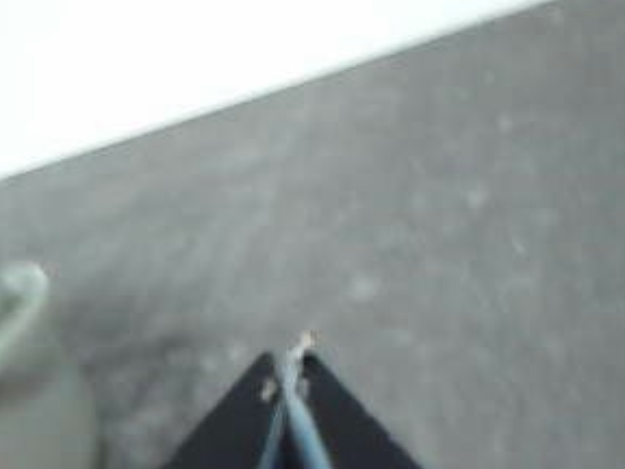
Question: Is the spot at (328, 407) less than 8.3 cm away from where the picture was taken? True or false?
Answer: False

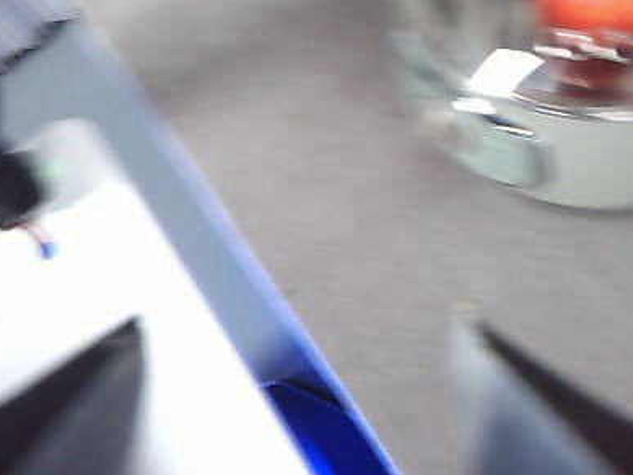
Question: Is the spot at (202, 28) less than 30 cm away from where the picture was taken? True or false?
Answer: False

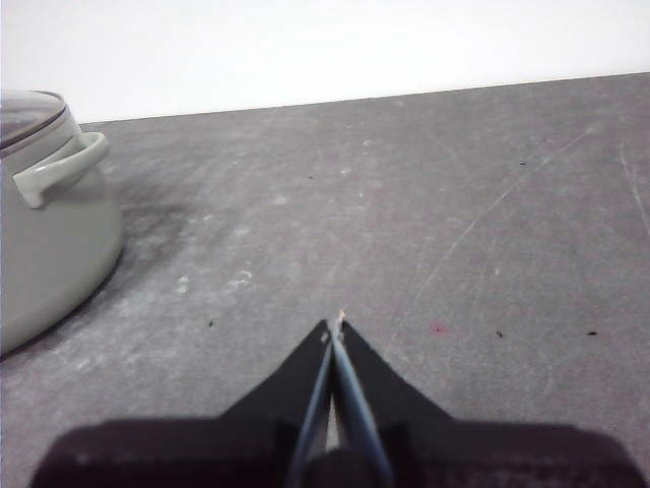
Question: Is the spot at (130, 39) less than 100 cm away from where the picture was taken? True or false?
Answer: True

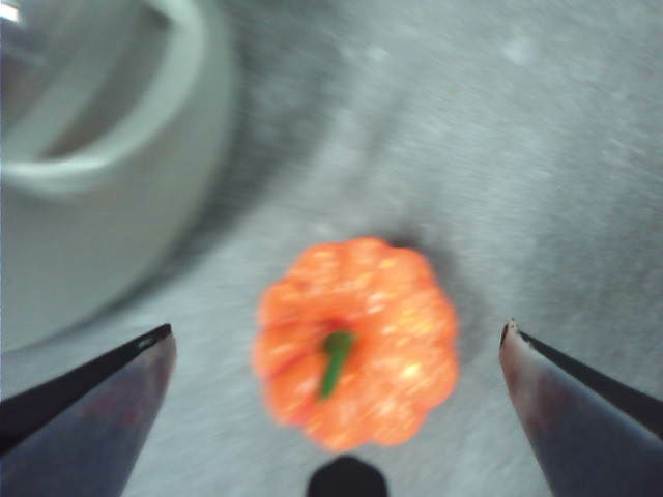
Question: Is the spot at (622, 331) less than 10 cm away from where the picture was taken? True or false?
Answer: False

